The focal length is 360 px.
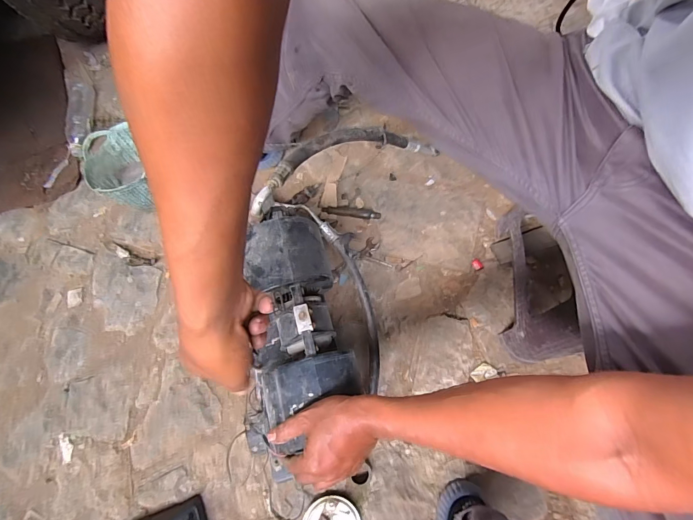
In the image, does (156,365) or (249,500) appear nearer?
(249,500)

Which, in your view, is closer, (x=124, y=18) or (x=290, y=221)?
(x=124, y=18)

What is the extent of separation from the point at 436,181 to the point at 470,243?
0.555 feet

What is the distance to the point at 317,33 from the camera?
1.490 ft

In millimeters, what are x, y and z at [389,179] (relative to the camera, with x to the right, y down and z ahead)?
(101, -188, 852)

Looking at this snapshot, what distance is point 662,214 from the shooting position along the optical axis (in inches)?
12.59

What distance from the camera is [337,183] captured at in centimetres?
85.7

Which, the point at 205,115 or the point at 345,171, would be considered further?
the point at 345,171

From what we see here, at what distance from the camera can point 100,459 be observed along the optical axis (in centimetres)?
70.6

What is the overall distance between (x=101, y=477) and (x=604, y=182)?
93.6 cm

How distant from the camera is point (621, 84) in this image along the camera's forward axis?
32.5 centimetres

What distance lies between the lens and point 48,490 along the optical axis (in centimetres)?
69.6

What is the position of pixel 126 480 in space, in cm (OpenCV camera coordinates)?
(-42.0, 42.2, 69.4)

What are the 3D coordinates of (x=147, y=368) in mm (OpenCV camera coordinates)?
(-412, 224, 753)

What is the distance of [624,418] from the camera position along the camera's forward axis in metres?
0.253

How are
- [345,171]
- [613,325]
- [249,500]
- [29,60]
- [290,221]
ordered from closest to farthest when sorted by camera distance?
[613,325] → [290,221] → [249,500] → [345,171] → [29,60]

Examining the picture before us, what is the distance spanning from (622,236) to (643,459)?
7.85 inches

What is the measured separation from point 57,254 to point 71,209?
0.109 m

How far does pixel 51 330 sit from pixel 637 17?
1.082 metres

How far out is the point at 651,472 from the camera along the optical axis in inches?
9.24

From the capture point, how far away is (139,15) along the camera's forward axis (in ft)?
0.460

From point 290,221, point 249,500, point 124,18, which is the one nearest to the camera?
point 124,18

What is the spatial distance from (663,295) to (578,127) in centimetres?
18.2
